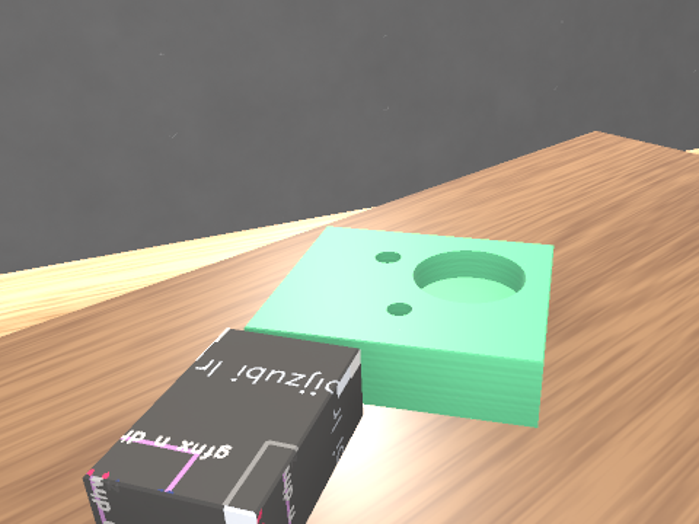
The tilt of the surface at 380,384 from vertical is 0 degrees.
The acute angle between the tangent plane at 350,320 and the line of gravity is 90 degrees.
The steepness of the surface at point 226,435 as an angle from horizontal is 0 degrees.
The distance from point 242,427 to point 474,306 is 4 inches.
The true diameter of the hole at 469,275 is 2 inches.
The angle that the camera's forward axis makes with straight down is 63 degrees.
